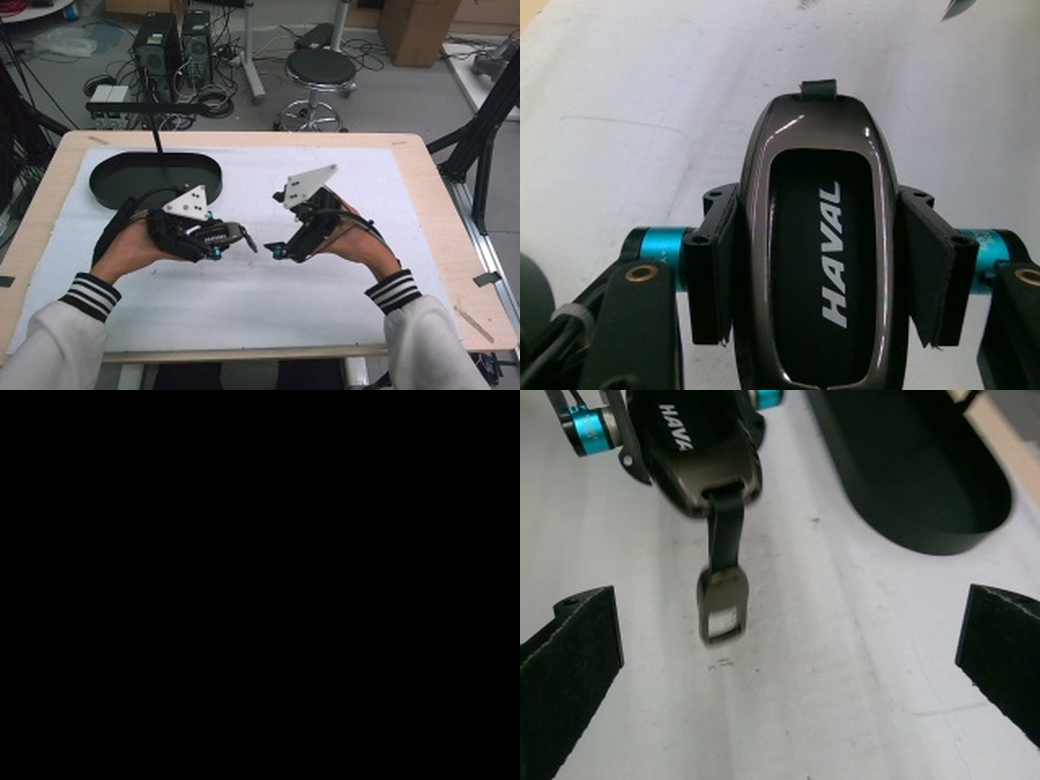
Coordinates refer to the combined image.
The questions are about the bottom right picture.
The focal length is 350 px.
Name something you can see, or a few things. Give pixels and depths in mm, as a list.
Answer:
- tray [909,464]: 373 mm

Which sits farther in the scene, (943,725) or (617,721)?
(943,725)

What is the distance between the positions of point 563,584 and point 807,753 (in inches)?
7.53

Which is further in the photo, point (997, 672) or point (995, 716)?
point (995, 716)

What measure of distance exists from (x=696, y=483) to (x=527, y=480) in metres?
0.227

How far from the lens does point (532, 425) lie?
288 millimetres

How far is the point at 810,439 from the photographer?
358mm

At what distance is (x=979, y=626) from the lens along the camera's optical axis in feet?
0.301

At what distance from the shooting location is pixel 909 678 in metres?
0.252

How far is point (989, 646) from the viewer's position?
89 mm

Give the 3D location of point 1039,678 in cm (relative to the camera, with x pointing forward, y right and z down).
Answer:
(7.6, 5.2, 1.9)

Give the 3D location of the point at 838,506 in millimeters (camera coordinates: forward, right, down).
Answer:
(320, 50, -70)

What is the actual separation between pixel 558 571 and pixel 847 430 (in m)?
0.308

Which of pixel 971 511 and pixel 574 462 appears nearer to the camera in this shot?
pixel 574 462

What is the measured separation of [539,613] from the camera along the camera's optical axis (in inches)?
8.39

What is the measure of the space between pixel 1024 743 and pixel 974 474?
0.842 ft

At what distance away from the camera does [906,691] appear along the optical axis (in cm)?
24.7

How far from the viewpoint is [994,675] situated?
88 millimetres
